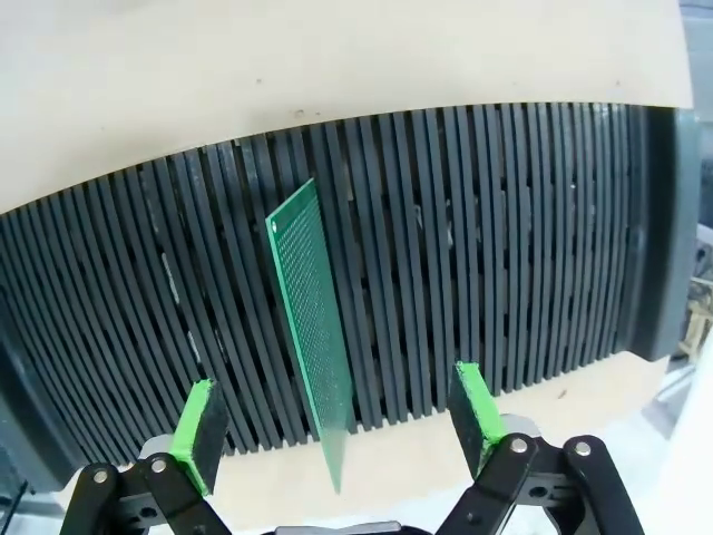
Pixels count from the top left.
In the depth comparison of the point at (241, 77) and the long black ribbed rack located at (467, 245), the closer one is the point at (241, 77).
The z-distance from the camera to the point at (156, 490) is 3.1 inches.
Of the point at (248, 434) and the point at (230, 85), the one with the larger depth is the point at (248, 434).
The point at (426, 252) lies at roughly 7.9 inches from the camera.
